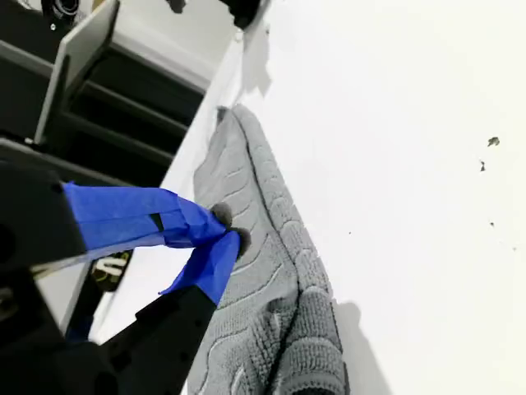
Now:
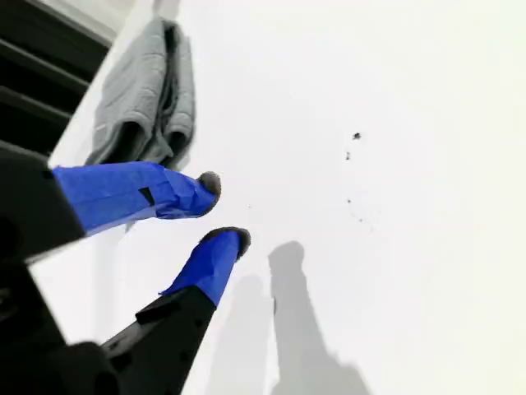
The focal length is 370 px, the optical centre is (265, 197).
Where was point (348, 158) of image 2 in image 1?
[483, 169]
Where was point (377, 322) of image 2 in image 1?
out of view
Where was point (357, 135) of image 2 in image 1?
[492, 139]
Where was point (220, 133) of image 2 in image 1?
[315, 156]
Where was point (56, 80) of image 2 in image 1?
[163, 127]
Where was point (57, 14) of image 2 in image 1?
[164, 69]
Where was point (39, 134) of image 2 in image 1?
[149, 175]
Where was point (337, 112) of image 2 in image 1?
[461, 115]
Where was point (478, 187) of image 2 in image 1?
out of view
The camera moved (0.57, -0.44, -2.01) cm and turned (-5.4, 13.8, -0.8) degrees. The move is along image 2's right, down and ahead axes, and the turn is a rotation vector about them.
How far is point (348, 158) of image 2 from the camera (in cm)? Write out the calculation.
Match in image 1: (483, 169)
Lens distortion: small
With the camera's turn undone = (483, 169) rotated by (5.4, -13.8, 0.8) degrees = (378, 140)
Shift in x = 378 - 348 = 30 px
Pixels from centre = 378 - 265 = 113 px
Depth = (focal length · move right - pixels from centre · move ahead) / shift = (370 · 0.57 - 113 · (-2.01)) / 30 = (210.9 - (-227.13)) / 30 = 438.03 / 30 = 14.6 cm
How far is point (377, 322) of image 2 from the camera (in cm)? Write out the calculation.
Match in image 1: out of view, so can't triangulate
Depth by eye ≈ 12.3 cm
